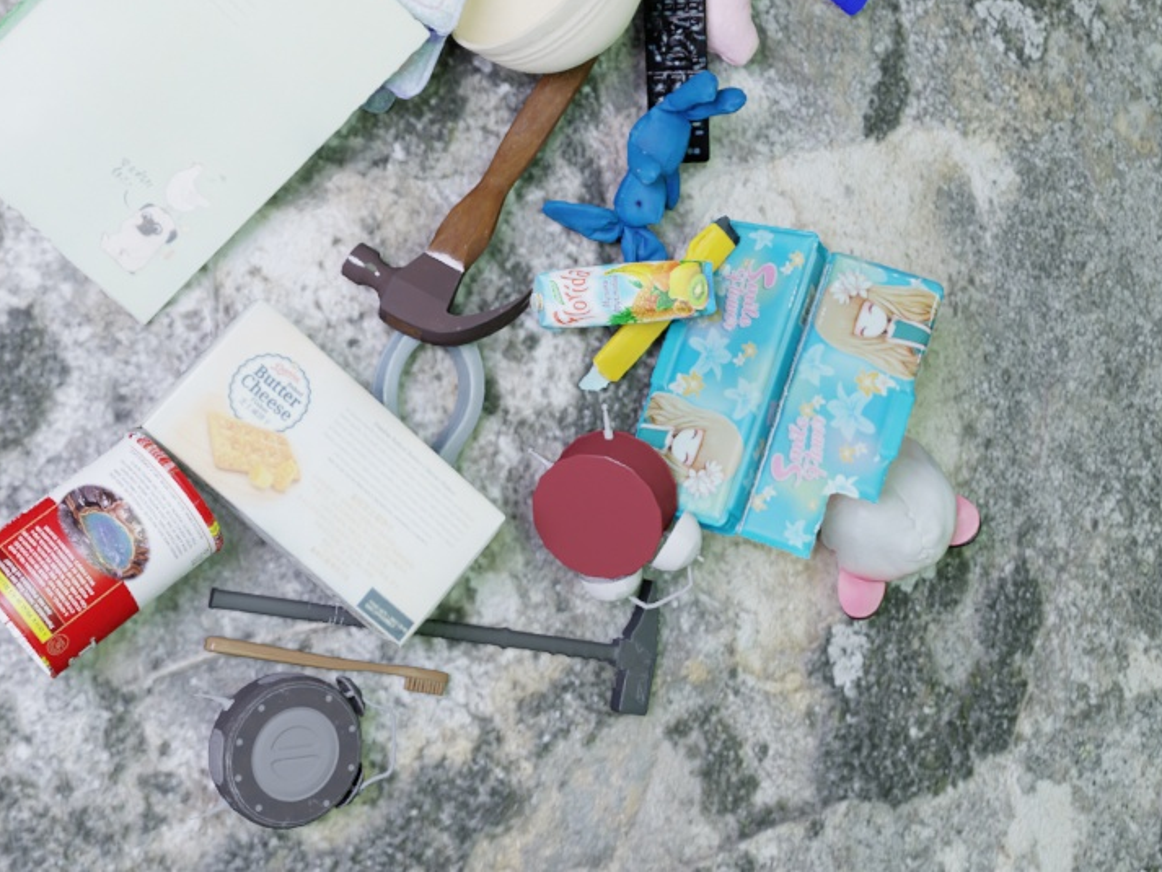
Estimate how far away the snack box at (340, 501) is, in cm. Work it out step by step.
Opposite edges: (199, 358), (455, 584)
Real size ≈ 21.0 cm
Apparent size = √((455 − 199)² + (584 − 358)²) = 341 px
Focal length ≈ 1500 px
Distance from the camera = focal length × real size ÷ apparent size = 1500 × 21.0 ÷ 341 = 92.4 cm
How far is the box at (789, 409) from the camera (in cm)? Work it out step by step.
Opposite edges: (809, 231), (708, 529)
Real size ≈ 22.4 cm
Apparent size = √((809 − 708)² + (529 − 231)²) = 315 px
Distance from the camera = focal length × real size ÷ apparent size = 1500 × 22.4 ÷ 315 = 106.7 cm
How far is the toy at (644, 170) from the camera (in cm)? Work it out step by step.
Opposite edges: (702, 71), (603, 243)
Real size ≈ 14.0 cm
Apparent size = √((702 − 603)² + (243 − 71)²) = 198 px
Distance from the camera = focal length × real size ÷ apparent size = 1500 × 14.0 ÷ 198 = 106.1 cm
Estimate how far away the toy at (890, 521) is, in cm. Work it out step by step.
Opposite edges: (839, 607), (973, 503)
Real size ≈ 12.9 cm
Apparent size = √((973 − 839)² + (607 − 503)²) = 170 px
Distance from the camera = focal length × real size ÷ apparent size = 1500 × 12.9 ÷ 170 = 113.8 cm
